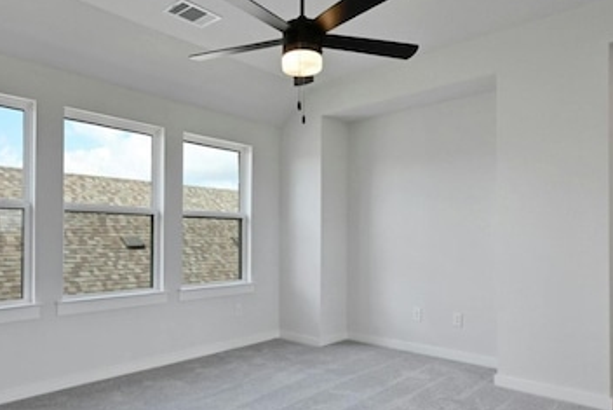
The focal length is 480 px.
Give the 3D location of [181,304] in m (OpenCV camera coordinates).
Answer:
(-1.17, 0.94, 4.38)

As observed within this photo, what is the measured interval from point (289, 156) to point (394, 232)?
56.3 inches

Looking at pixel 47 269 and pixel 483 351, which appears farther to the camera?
pixel 483 351

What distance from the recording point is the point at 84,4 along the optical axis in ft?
10.7

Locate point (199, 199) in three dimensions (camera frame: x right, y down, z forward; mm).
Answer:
(-1070, -41, 4707)

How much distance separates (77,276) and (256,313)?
78.2 inches

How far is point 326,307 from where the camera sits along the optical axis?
16.6 ft

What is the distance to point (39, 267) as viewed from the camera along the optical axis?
344 cm

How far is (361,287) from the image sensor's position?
5223 mm

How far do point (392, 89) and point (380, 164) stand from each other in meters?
0.89

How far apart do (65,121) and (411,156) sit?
3188mm

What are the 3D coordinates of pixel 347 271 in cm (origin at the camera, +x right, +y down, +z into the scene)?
(45, 75, 534)

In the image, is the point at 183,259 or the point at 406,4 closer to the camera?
the point at 406,4

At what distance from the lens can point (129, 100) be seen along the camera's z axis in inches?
162

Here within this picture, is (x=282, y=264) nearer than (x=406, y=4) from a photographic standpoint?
No

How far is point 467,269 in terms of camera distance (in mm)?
4484

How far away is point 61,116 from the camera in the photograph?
3.64 metres

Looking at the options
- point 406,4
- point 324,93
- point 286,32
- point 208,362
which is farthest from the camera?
point 324,93

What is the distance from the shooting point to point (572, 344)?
3.35 meters

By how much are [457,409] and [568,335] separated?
0.96m

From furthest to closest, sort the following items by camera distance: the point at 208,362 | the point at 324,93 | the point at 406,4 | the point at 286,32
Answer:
the point at 324,93, the point at 208,362, the point at 406,4, the point at 286,32

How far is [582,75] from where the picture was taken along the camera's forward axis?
11.2 ft

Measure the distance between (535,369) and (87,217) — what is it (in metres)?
3.64
